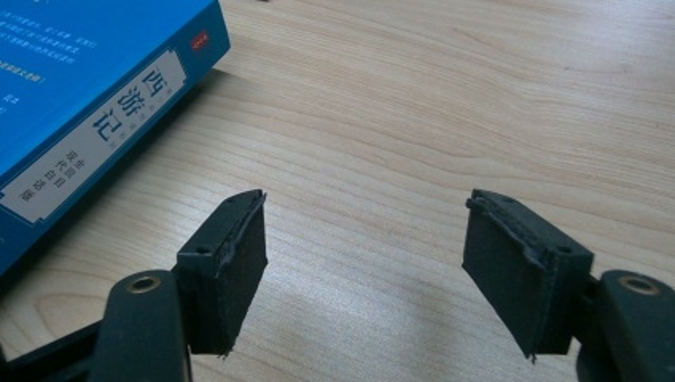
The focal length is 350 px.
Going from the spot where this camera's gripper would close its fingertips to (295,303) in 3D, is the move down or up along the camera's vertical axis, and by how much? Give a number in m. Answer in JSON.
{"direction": "down", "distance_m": 0.035}

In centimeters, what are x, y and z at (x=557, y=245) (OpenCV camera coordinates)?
(4.2, 1.0, 6.5)

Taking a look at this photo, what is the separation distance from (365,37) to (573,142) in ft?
0.421

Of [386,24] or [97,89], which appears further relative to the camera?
[386,24]

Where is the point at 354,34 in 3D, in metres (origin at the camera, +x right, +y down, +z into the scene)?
(0.011, -0.097, 0.213)

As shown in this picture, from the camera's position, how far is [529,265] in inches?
2.70

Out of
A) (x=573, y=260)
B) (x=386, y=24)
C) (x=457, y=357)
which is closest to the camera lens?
(x=573, y=260)

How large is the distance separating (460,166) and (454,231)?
34mm

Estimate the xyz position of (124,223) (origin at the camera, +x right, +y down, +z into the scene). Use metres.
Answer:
(-0.091, 0.014, 0.148)

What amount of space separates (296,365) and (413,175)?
9.1cm

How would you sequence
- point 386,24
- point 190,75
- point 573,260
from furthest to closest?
point 386,24 > point 190,75 > point 573,260

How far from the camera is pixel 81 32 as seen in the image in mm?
146

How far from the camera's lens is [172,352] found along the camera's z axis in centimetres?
4.8

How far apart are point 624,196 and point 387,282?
0.111m

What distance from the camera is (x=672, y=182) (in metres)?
0.151

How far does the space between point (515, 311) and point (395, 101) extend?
0.130 meters

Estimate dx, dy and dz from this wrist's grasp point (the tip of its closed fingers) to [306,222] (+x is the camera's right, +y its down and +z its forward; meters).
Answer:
(-0.022, 0.007, 0.034)

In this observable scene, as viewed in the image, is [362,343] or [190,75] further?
[190,75]

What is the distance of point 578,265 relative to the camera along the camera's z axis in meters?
0.063

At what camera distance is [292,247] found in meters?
0.140

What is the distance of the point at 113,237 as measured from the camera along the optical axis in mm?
145

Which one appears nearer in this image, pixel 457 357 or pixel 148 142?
pixel 457 357

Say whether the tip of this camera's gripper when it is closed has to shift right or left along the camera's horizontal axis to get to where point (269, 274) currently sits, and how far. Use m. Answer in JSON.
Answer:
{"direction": "left", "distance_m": 0.035}

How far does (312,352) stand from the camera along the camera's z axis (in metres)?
0.119

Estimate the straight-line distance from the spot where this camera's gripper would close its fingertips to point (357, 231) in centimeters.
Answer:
3.2

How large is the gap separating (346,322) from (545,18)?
22.2 centimetres

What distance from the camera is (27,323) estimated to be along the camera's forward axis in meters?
0.127
